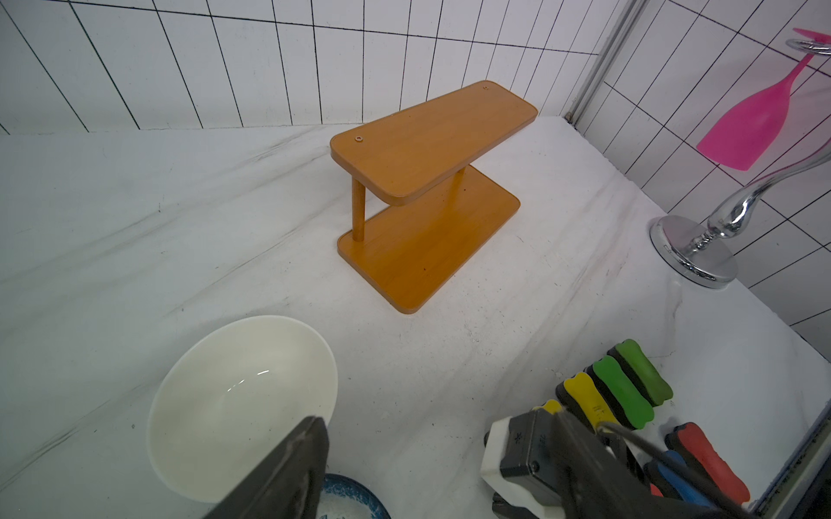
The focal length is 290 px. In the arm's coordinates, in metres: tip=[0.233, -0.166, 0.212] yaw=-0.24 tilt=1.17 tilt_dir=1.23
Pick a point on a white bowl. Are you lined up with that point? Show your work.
White bowl: pixel (243, 404)
Spot straight below the gripper: (373, 481)
Gap right in the picture ≈ -0.120 m
Gap up in the picture ≈ 0.050 m
Picture right, in the arm's axes = (cos(yaw), sin(yaw)) = (cos(-0.24), sin(-0.24)) = (0.971, -0.238)
Picture up, in the arm's axes = (-sin(yaw), cos(yaw)) = (0.238, 0.971)
Move = gap right × picture right + gap up × picture up = -0.120 × (0.971, -0.238) + 0.050 × (0.238, 0.971) = (-0.105, 0.077) m
Target = tip + move = (0.233, -0.166) + (-0.105, 0.077) = (0.128, -0.089) m
Distance to move = √((-0.105)² + 0.077²) = 0.130 m
Lined up (within 0.02 m)? 0.130 ≥ 0.02, so no
